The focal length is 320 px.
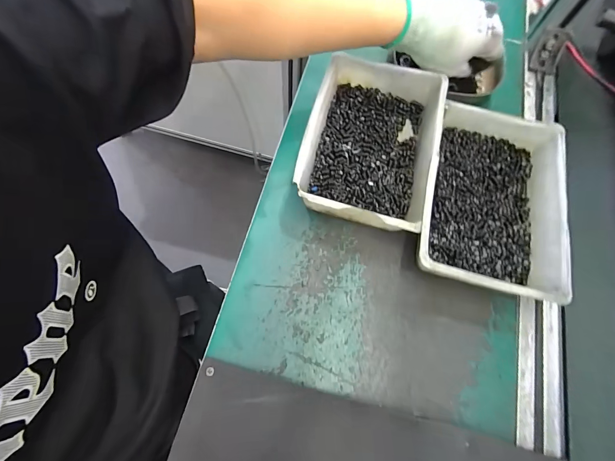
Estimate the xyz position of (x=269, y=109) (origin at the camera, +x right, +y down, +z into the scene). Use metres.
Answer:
(-0.099, -0.315, 0.819)

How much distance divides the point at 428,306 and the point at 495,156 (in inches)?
7.73

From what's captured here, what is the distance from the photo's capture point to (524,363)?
30.7 cm

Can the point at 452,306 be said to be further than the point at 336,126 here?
No

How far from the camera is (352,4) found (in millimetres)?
310

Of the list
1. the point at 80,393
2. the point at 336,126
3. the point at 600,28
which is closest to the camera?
the point at 80,393

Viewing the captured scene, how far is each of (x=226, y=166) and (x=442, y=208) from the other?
930mm

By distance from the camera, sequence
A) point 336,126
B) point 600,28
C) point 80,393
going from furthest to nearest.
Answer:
point 600,28 → point 336,126 → point 80,393

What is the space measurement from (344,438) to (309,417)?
36 millimetres

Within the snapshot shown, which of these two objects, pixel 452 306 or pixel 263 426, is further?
pixel 452 306

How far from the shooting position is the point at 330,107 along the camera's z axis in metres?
0.385

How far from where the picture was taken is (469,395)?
0.299 meters

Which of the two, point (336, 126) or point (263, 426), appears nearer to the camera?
point (263, 426)

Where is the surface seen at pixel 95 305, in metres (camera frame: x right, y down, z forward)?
(-0.207, 0.073, 0.308)

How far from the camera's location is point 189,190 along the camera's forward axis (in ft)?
3.733

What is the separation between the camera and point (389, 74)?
0.382m

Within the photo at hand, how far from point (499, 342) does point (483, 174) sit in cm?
18.3

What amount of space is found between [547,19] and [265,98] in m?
0.555

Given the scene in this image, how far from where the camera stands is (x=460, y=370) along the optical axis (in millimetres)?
307

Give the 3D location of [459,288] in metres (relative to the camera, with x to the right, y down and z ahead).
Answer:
(0.161, 0.061, 0.333)

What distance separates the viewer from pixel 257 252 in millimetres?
344

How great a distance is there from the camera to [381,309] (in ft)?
1.075

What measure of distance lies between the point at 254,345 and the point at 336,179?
19.6 cm
